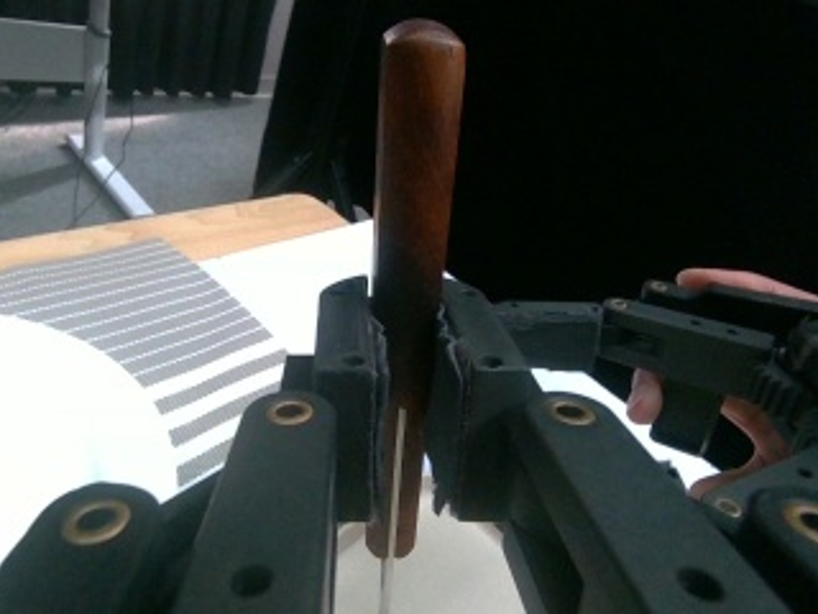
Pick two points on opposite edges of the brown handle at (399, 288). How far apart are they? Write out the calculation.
Physical span ~ 1.1 cm
Endpoints: (374, 287), (441, 290)
Span in the image = sqrt((441 - 374)**2 + (290 - 287)**2) = 67 px
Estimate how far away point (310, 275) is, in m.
0.477
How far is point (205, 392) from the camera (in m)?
0.340
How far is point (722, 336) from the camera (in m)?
0.169
